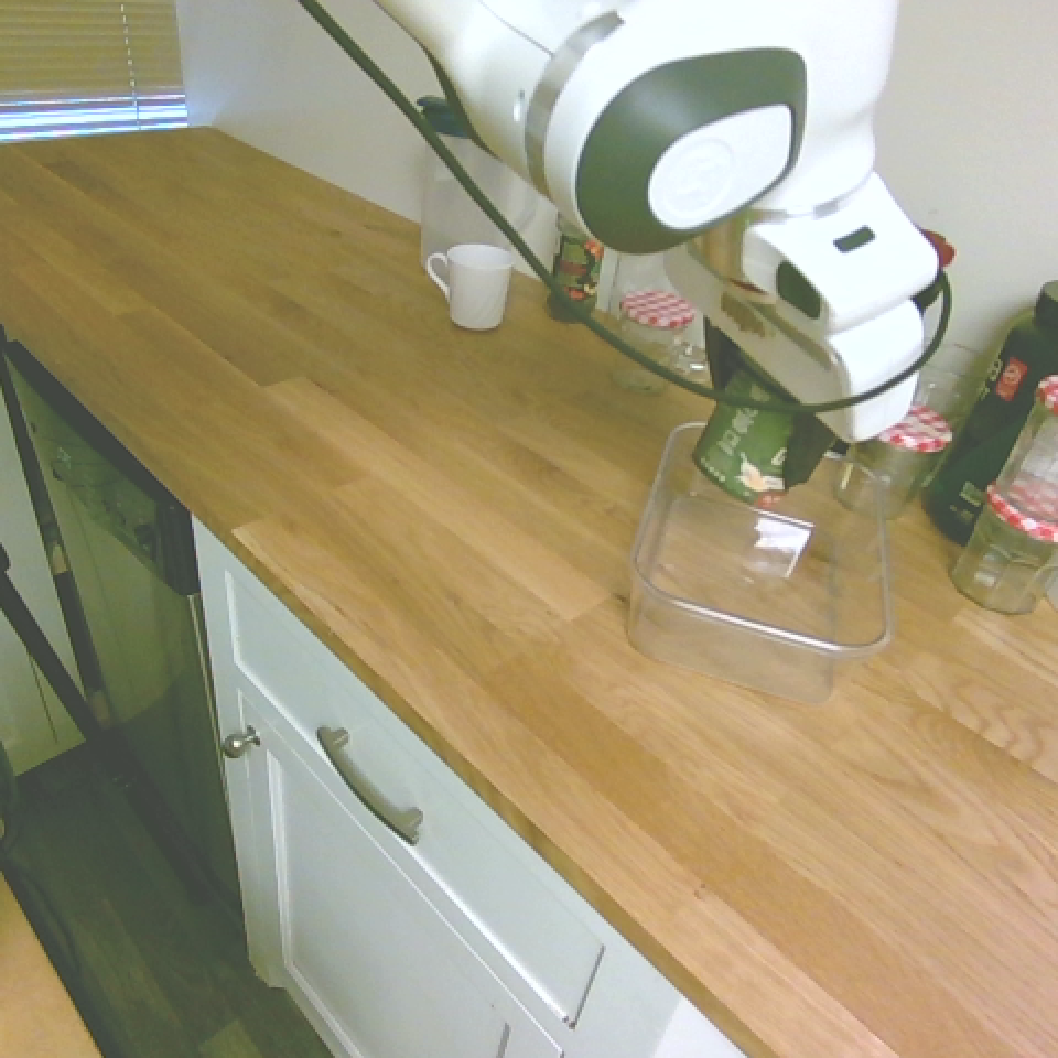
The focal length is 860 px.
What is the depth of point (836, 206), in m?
0.428
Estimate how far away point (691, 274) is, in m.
0.570
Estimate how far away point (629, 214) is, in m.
0.374
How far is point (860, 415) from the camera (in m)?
0.462
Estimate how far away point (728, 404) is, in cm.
62.8
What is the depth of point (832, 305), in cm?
42.1
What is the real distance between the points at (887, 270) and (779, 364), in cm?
10.2
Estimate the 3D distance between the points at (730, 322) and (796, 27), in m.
0.209
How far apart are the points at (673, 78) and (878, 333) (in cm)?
17.4
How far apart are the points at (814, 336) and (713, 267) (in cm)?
9.4
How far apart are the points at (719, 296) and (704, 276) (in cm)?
1.8
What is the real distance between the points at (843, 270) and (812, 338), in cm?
5.9
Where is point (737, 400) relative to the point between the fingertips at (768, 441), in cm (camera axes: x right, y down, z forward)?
-1.9, -3.2, 1.1
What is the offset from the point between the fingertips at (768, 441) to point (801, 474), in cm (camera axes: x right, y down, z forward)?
1.1, 2.6, -3.4
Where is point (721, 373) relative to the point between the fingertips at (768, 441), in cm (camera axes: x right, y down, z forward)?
-3.5, -4.8, -0.7
